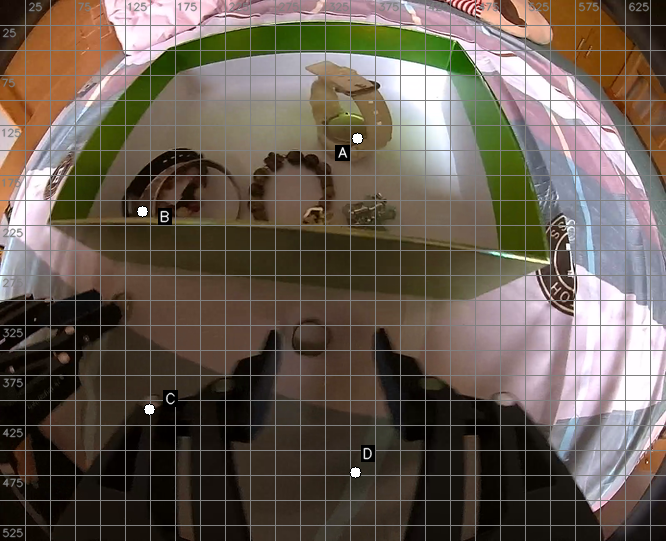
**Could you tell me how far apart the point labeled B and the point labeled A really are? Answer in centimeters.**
15.5

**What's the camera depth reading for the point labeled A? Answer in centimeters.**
15.5

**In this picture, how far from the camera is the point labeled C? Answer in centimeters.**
5.8

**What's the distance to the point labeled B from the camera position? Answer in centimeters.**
13.8

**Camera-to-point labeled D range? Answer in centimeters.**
11.2

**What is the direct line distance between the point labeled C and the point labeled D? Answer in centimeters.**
11.5

